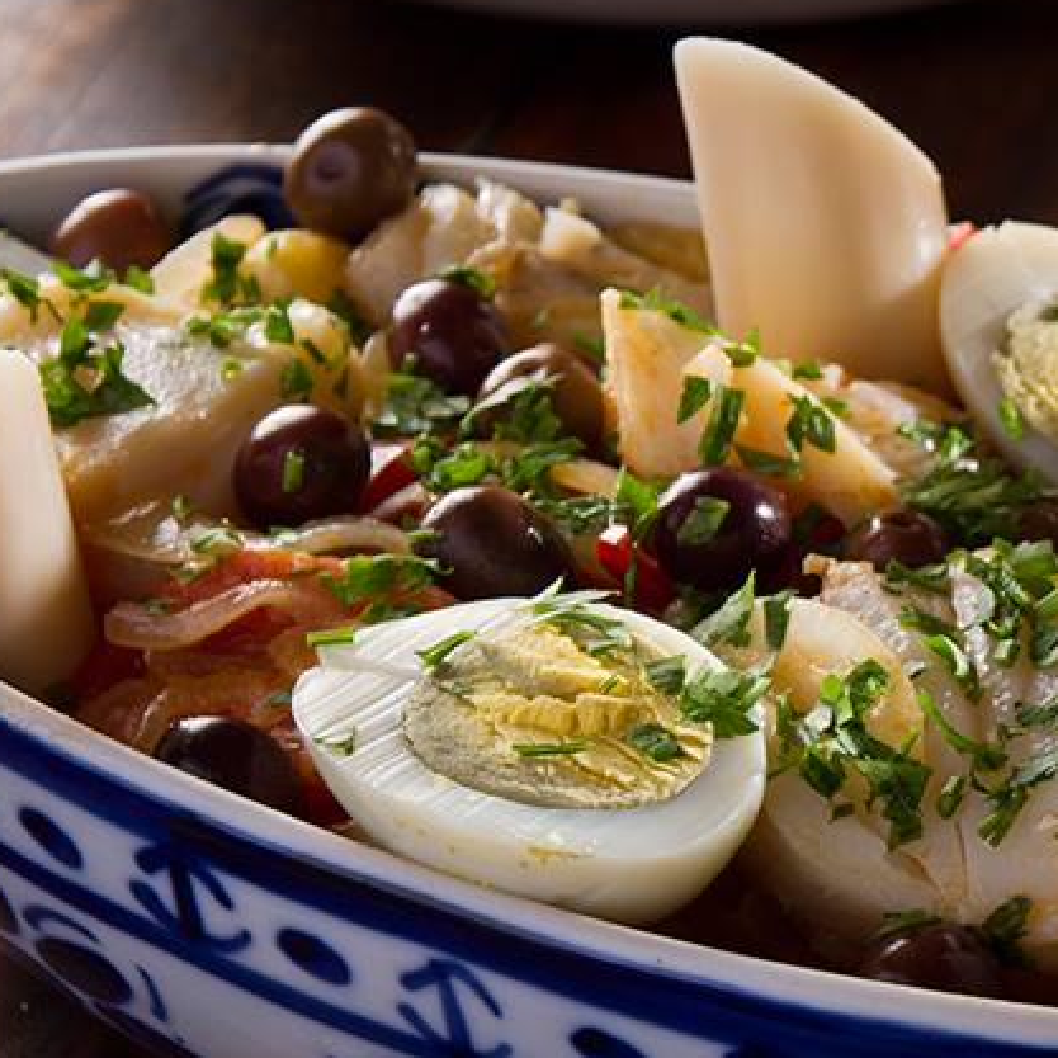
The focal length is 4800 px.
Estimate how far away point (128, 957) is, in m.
0.578
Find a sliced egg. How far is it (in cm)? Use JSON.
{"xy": [536, 752], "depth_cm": 56.3}
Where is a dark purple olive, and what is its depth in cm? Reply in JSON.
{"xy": [493, 544], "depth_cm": 61.0}
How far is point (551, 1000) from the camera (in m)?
0.540
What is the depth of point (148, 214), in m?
0.688
